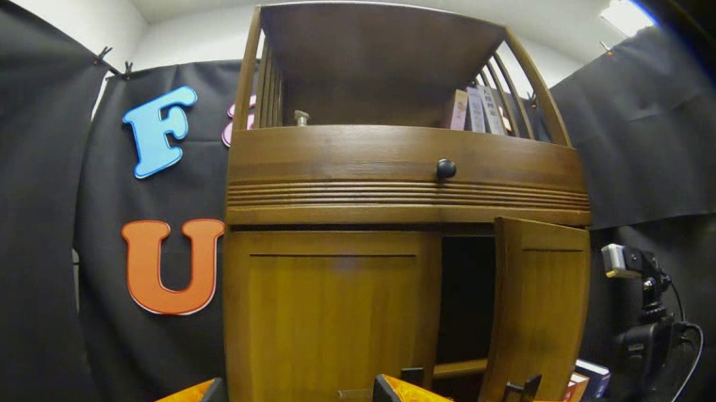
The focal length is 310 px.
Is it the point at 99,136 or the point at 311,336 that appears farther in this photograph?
the point at 99,136

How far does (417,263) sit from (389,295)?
5.6 cm

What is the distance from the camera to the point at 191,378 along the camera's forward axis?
567mm

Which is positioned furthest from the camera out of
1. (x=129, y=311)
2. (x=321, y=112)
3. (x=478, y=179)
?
(x=321, y=112)

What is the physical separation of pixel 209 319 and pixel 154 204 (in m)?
0.38

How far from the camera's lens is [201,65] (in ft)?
2.96

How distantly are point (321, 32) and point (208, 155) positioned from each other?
47.9 centimetres

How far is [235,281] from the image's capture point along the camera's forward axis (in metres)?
0.31

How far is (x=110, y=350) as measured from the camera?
51.6cm

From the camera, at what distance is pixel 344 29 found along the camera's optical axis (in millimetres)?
619

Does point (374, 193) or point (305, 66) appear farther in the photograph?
point (305, 66)

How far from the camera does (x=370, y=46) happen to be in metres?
0.68

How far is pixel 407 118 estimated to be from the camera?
0.84 metres

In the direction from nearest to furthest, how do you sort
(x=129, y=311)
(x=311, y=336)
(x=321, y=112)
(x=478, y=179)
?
1. (x=311, y=336)
2. (x=478, y=179)
3. (x=129, y=311)
4. (x=321, y=112)

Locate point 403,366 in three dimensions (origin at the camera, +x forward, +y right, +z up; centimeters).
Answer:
(32.3, 6.6, -23.1)

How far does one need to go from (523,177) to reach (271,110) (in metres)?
0.53

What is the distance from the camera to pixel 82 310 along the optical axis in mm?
506

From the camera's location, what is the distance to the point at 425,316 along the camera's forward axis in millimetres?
342

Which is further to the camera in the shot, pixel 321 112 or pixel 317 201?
pixel 321 112

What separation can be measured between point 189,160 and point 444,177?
0.68m

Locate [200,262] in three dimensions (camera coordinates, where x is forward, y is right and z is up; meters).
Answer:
(0.649, -0.384, -0.162)

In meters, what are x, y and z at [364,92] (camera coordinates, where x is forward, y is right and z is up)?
(0.847, 0.029, 0.366)

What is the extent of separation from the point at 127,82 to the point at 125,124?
245 millimetres
